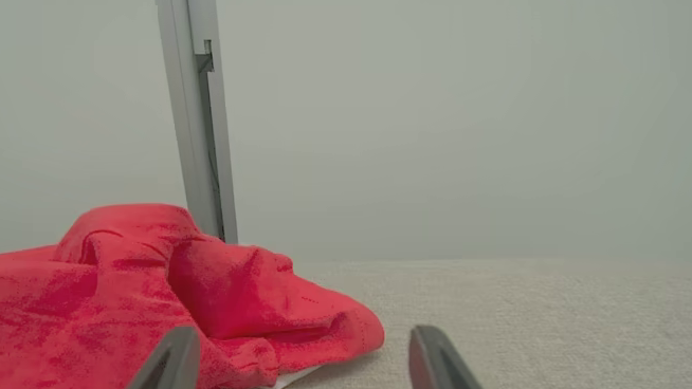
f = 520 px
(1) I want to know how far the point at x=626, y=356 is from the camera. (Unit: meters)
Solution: Maybe 0.276 meters.
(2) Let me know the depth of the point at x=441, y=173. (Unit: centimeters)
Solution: Roughly 68.9 centimeters.
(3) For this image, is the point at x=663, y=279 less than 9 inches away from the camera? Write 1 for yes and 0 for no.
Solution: 0
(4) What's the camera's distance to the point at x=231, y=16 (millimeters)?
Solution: Estimated at 623 millimeters.
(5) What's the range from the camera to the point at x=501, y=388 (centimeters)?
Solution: Its depth is about 24.2 centimeters.
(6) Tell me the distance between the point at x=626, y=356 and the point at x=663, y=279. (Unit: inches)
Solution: Around 5.0 inches, point to point.
